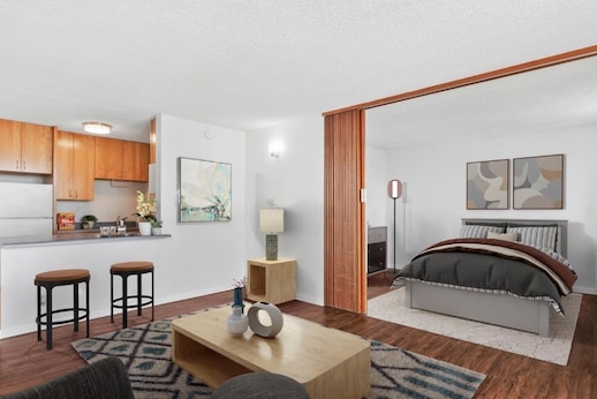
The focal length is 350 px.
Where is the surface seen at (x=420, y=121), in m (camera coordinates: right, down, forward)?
(1.78, -1.14, 5.35)

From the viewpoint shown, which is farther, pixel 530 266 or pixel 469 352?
pixel 530 266

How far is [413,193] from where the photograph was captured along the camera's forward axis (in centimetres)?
724

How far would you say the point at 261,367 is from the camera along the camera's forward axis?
197 centimetres

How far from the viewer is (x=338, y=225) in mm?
4479

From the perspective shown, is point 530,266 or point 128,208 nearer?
point 530,266

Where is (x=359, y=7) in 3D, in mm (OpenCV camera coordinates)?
(365, -1174, 2230)

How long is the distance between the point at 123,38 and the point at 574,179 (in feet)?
20.5

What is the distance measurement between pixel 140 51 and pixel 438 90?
279 centimetres

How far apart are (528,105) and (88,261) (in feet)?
18.3

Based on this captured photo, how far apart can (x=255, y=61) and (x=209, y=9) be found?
794 millimetres

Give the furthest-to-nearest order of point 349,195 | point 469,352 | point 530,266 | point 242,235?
point 242,235 > point 349,195 > point 530,266 > point 469,352

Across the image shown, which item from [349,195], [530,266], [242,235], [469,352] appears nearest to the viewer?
[469,352]

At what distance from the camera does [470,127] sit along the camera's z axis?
222 inches

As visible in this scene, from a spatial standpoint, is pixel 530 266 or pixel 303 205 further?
pixel 303 205

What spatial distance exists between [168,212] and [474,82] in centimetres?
380

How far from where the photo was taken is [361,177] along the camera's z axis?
433 centimetres

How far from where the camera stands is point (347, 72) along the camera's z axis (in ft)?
10.6

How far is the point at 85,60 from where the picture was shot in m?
2.88

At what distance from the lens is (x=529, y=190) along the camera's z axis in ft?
19.3

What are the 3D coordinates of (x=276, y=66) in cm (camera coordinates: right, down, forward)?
(-20, -115, 308)

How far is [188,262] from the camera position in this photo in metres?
4.83

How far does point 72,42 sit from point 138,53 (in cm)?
46
